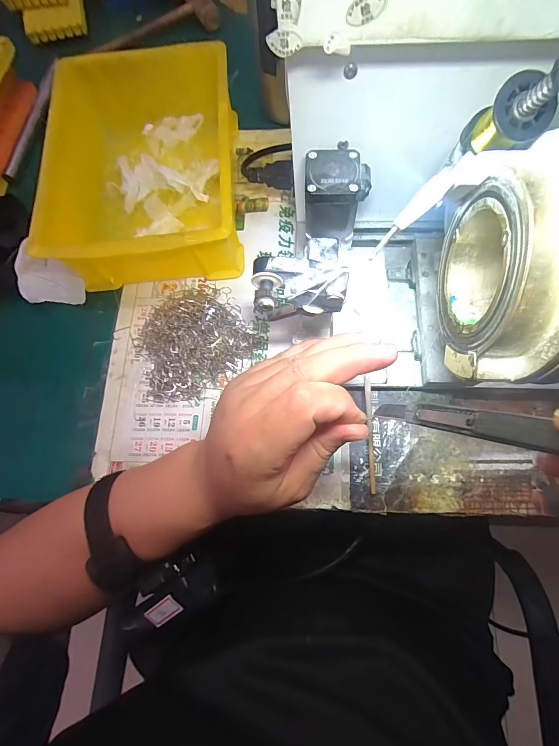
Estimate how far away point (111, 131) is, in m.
0.304
